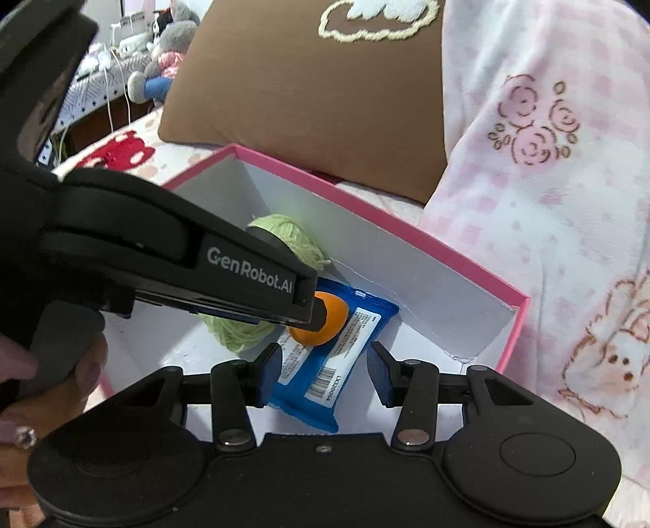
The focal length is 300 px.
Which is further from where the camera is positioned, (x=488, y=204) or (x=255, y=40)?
(x=255, y=40)

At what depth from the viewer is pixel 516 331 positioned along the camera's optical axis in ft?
0.437

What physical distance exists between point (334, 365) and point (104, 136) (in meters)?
1.183

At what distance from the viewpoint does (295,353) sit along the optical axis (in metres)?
0.212

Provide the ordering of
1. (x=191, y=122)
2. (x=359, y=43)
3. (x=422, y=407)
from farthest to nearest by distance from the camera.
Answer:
(x=191, y=122) → (x=359, y=43) → (x=422, y=407)

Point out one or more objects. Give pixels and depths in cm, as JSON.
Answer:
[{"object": "blue packet", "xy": [325, 366], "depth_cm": 20.6}]

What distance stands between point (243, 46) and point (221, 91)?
78 millimetres

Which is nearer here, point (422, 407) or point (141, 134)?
point (422, 407)

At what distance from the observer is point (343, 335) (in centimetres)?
22.2

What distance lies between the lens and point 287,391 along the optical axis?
0.632ft

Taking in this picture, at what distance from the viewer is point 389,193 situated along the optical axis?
1.100ft

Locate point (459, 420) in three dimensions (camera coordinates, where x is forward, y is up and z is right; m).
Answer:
(0.176, -0.093, 0.091)

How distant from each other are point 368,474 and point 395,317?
206mm

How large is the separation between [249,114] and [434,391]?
0.399 m

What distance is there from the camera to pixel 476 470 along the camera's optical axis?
42 millimetres

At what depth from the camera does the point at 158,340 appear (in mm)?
242

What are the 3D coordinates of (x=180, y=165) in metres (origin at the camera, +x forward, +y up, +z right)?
(0.424, 0.187, -0.229)

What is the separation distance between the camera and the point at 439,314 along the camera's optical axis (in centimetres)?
20.8
